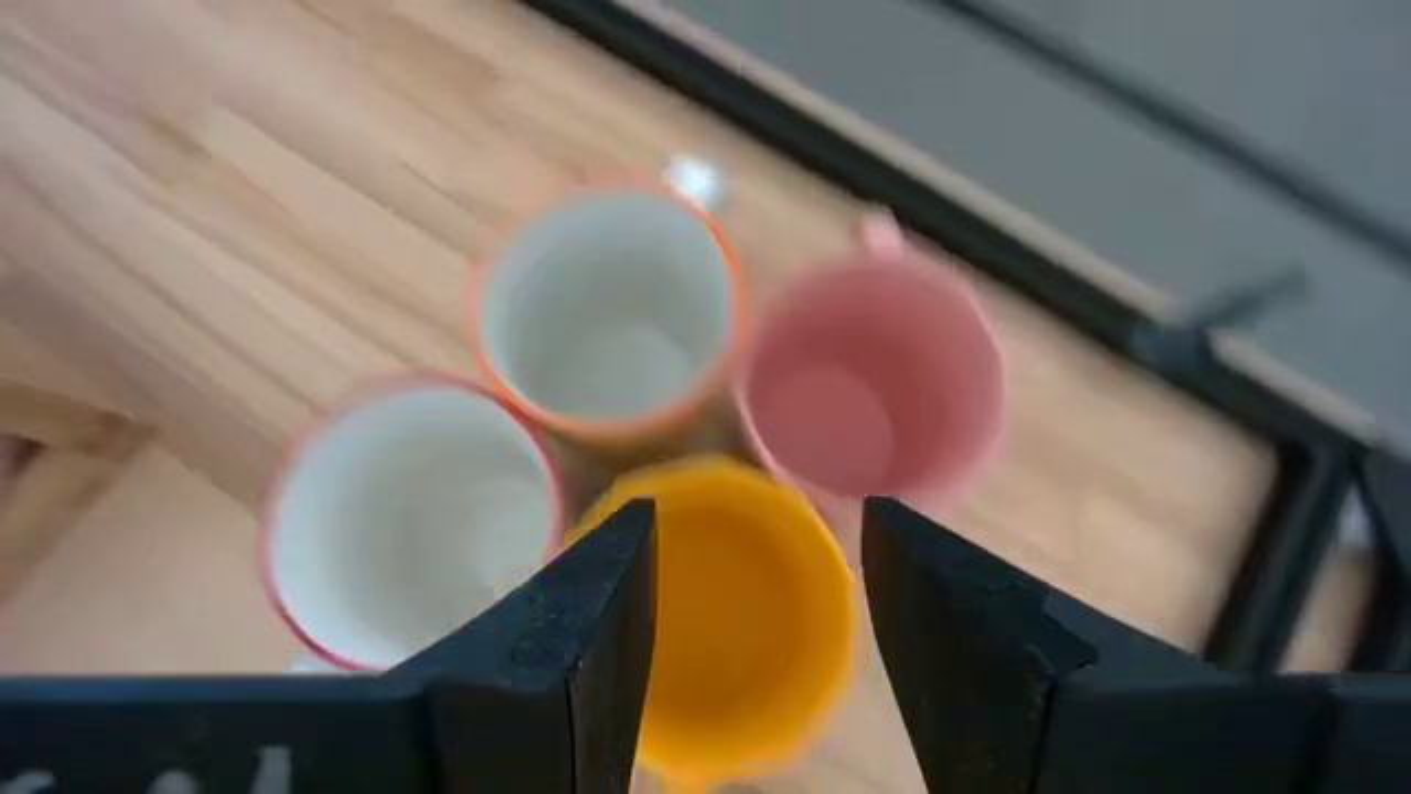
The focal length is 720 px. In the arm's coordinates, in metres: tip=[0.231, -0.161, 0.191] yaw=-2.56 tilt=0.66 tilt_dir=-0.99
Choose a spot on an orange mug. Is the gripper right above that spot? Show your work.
Orange mug: pixel (722, 607)
Where the gripper would land: (732, 576)
Gap right in the picture: about -0.004 m
Gap up in the picture: about -0.009 m
Picture right, in the arm's axes = (cos(yaw), sin(yaw)) = (cos(-2.56), sin(-2.56)) = (-0.836, -0.549)
Picture up, in the arm's axes = (-sin(yaw), cos(yaw)) = (0.549, -0.836)
Move = gap right * picture right + gap up * picture up = -0.004 * (-0.836, -0.549) + (-0.009) * (0.549, -0.836) = (-0.002, 0.010) m
New position = tip + move = (0.231, -0.161) + (-0.002, 0.010) = (0.229, -0.151) m
Distance to move = sqrt((-0.002)^2 + 0.010^2) = 0.010 m
Lined up (within 0.02 m)? 0.010 < 0.02, so yes
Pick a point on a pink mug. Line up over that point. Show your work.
Pink mug: pixel (867, 402)
Where the gripper would land: (732, 576)
Gap right in the picture: about 0.063 m
Gap up in the picture: about 0.078 m
Picture right, in the arm's axes = (cos(yaw), sin(yaw)) = (cos(-2.56), sin(-2.56)) = (-0.836, -0.549)
Picture up, in the arm's axes = (-sin(yaw), cos(yaw)) = (0.549, -0.836)
Move = gap right * picture right + gap up * picture up = 0.063 * (-0.836, -0.549) + 0.078 * (0.549, -0.836) = (-0.010, -0.100) m
New position = tip + move = (0.231, -0.161) + (-0.010, -0.100) = (0.221, -0.261) m
Distance to move = sqrt((-0.010)^2 + (-0.100)^2) = 0.100 m
Lined up to begin with (within 0.02 m)? 0.100 >= 0.02, so no
